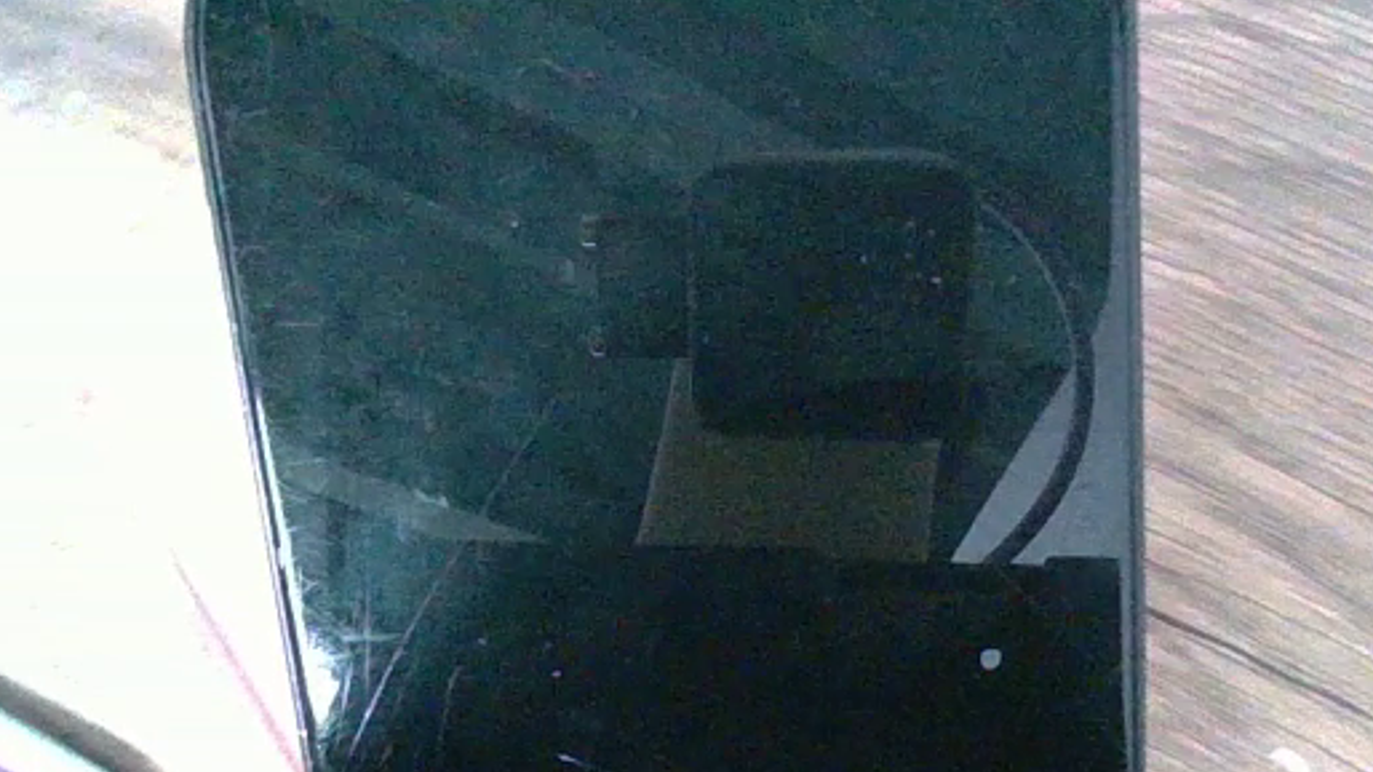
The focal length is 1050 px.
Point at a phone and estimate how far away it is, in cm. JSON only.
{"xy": [679, 212], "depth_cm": 7.8}
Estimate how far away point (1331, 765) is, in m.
0.169
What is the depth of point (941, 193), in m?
0.077
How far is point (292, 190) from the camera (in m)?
0.079
